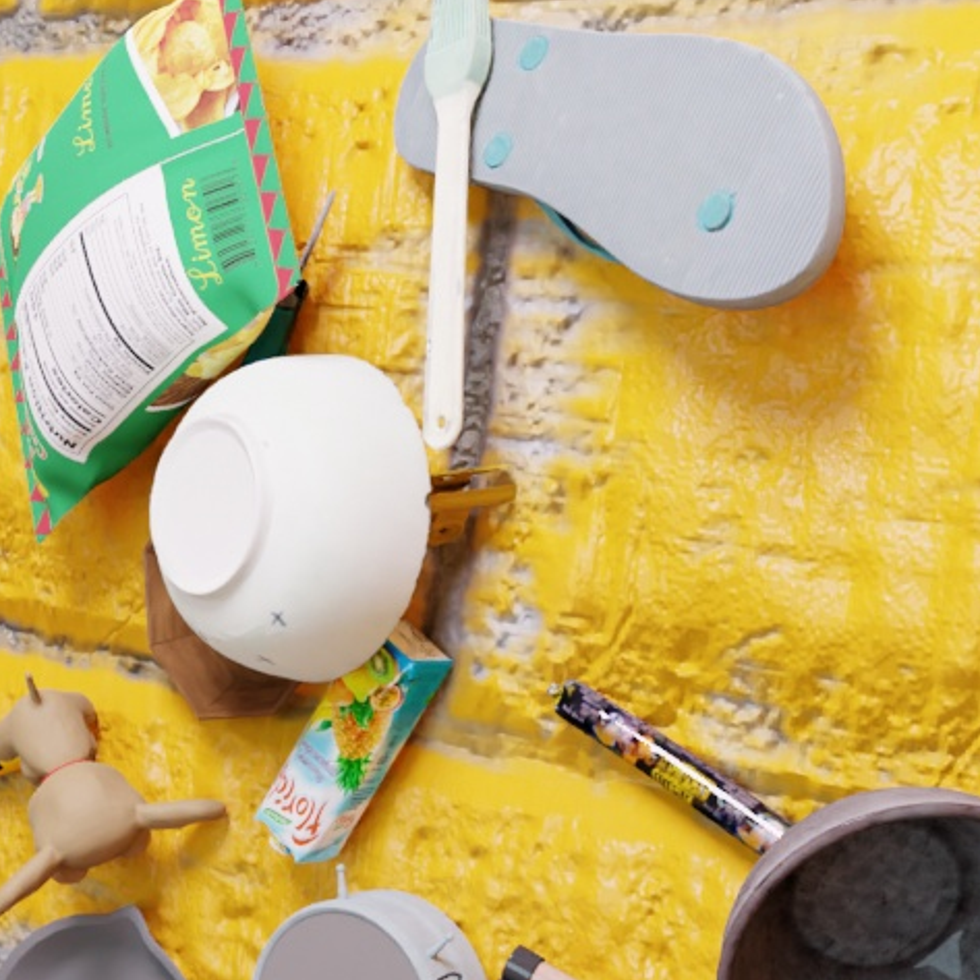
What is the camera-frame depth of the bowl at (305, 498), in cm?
87.3
